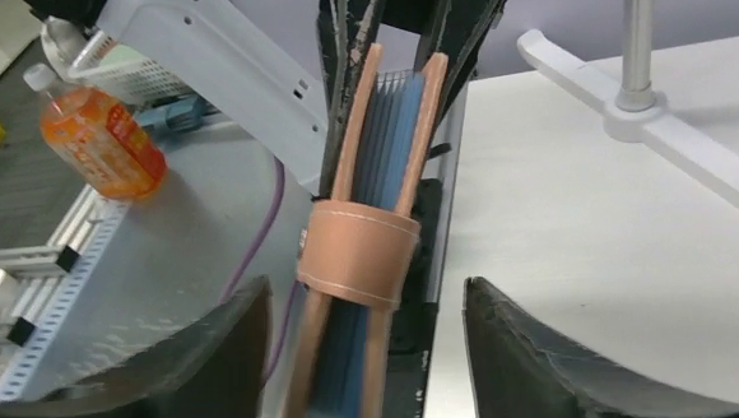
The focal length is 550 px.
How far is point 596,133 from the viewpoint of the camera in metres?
0.56

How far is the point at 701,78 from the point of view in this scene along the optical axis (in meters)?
0.56

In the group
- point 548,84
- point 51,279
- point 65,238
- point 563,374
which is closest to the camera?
point 563,374

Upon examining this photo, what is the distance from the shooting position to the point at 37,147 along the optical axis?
3020 millimetres

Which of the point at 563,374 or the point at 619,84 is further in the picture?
the point at 619,84

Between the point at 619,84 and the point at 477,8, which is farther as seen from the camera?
the point at 619,84

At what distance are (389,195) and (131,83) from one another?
88.5cm

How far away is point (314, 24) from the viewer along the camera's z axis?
724 millimetres

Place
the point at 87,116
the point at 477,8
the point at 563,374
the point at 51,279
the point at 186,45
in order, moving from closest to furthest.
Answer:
the point at 563,374 < the point at 477,8 < the point at 186,45 < the point at 87,116 < the point at 51,279

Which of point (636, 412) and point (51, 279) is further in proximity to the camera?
point (51, 279)

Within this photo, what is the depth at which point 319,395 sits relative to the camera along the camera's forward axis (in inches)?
5.09

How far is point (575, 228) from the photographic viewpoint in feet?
1.62

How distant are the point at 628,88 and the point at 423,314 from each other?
28.6cm

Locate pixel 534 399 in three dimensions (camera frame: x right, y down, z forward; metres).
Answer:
(0.026, 0.030, 0.085)

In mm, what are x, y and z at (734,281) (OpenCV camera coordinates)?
(278, 55, 413)

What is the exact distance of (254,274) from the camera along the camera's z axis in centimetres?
59.9

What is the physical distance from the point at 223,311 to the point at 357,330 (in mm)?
32

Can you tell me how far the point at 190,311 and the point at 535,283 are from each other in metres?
0.36

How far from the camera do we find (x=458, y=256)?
521 millimetres

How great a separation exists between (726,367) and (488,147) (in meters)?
0.31

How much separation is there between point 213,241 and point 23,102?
3584 mm

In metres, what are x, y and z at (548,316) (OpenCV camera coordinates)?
(0.147, 0.089, 0.448)

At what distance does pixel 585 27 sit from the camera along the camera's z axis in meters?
0.65
